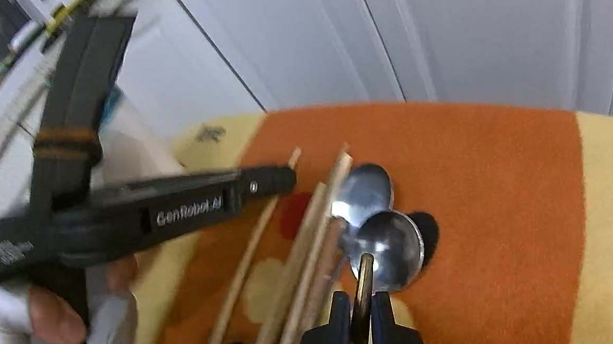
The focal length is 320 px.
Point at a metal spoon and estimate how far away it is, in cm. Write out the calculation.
Location: (386, 235)
Opposite edges: (358, 230), (418, 272)
Span in pixels = sqrt((418 - 358)^2 + (272 - 230)^2) = 73 px
Actual span: about 3.7 cm
Distance = focal length * actual span / span in pixels = 320 * 3.7 / 73 = 16.2 cm
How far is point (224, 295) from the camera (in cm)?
20.1
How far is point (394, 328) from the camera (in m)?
0.096
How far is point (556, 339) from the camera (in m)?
0.116
